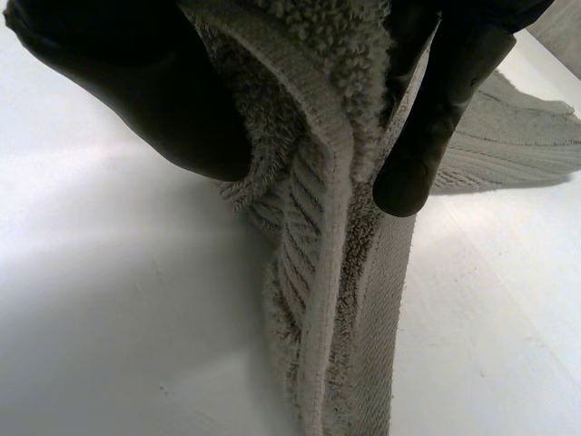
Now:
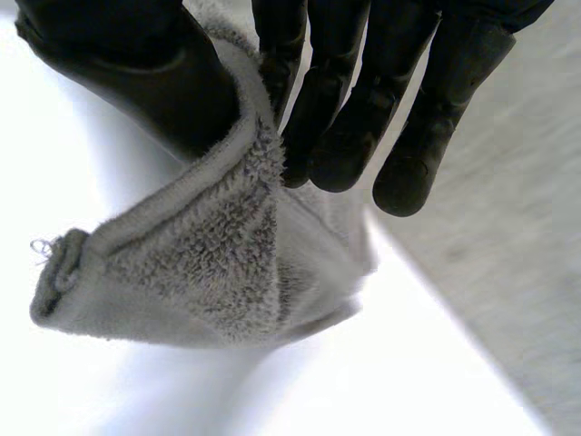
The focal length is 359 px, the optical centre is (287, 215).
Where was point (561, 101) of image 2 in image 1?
out of view
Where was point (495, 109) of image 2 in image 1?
out of view
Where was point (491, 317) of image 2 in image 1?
out of view
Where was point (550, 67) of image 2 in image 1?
out of view
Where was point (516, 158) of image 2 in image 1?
out of view
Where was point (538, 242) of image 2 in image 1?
out of view
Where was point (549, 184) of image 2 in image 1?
out of view
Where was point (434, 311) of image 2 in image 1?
out of view
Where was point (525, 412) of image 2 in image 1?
out of view
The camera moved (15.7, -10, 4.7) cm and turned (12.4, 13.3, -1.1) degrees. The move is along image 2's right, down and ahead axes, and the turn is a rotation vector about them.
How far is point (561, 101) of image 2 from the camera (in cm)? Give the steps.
Match in image 1: out of view, so can't triangulate
Depth ≈ 46.3 cm
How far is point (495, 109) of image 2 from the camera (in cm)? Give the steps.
Match in image 1: out of view, so can't triangulate
Depth ≈ 51.1 cm
